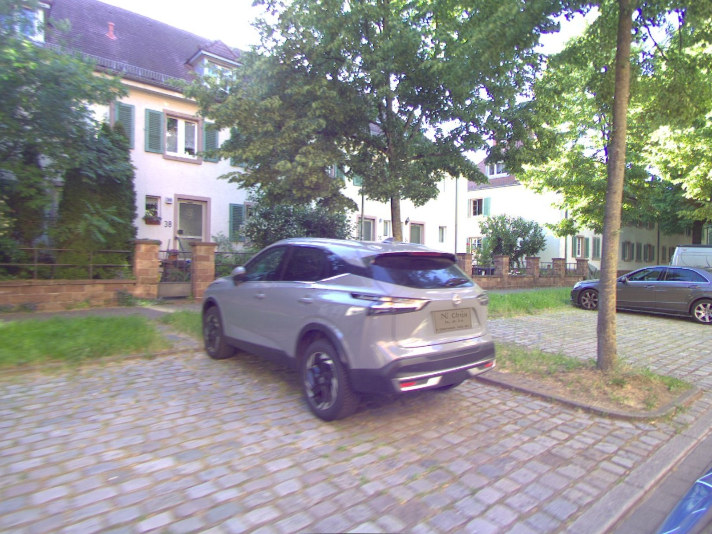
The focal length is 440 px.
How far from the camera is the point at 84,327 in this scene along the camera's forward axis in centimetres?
658

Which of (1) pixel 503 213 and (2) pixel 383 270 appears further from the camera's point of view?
(1) pixel 503 213

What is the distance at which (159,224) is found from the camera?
14.7 meters

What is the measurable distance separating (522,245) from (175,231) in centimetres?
2005

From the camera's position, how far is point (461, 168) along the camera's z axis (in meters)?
13.0

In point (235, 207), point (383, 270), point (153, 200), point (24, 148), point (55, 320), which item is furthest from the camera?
point (235, 207)

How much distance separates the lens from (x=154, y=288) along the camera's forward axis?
10.9 metres

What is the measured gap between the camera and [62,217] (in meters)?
9.99

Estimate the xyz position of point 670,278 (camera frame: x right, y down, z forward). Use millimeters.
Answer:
(8601, 296, 12092)

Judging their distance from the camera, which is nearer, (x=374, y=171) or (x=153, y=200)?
(x=374, y=171)

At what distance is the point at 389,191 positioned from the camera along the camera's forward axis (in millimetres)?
10457

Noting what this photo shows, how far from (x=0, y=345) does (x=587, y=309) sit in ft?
44.6

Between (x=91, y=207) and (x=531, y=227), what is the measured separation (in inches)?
969

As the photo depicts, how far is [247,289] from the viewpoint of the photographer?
5.22 m

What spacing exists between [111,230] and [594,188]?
18498 mm

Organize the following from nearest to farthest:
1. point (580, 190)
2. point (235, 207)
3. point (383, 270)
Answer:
point (383, 270)
point (235, 207)
point (580, 190)

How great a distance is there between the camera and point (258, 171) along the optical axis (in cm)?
963

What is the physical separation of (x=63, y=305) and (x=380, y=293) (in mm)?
8809

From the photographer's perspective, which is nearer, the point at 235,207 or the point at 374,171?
the point at 374,171

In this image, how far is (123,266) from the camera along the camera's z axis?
10685mm

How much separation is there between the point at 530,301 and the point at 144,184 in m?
12.6

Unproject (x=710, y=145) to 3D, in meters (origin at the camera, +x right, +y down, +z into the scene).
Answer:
(10.01, -3.29, 12.43)

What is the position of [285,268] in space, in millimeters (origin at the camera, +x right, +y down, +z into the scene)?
(-788, 13, 4895)
